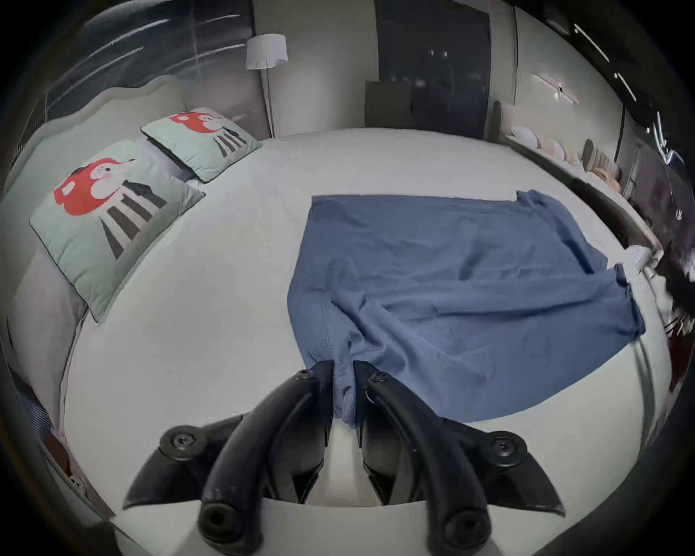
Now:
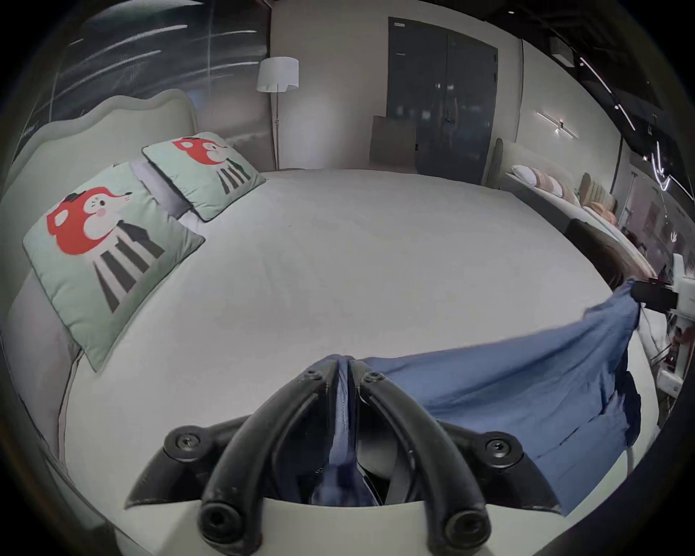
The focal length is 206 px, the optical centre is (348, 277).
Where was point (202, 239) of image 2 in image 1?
[202, 193]
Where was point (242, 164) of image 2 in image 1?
[237, 131]
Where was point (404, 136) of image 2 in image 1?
[398, 99]
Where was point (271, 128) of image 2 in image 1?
[264, 103]
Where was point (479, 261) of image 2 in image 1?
[472, 189]
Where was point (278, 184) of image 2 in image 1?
[275, 146]
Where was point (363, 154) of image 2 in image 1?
[358, 119]
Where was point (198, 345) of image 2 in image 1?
[196, 268]
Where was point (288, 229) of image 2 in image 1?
[284, 174]
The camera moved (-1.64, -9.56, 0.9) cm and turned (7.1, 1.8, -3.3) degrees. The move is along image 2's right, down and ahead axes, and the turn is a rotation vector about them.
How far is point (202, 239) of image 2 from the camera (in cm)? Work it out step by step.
Match in image 1: (202, 193)
Lens distortion: too large to triangulate
Depth: about 45.2 cm
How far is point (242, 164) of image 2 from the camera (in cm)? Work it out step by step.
Match in image 1: (237, 131)
Lens distortion: too large to triangulate
Depth: about 70.4 cm
